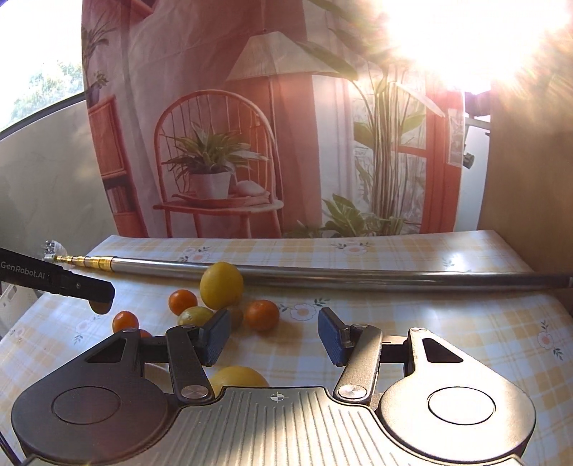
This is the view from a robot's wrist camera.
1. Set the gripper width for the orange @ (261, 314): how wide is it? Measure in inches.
1.6
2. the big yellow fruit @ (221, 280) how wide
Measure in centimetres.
5.5
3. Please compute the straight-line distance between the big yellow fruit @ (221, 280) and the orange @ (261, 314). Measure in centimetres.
6.4
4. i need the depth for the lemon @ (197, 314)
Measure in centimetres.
27.2
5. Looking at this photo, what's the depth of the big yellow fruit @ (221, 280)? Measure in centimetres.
31.0
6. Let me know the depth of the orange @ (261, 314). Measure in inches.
11.2
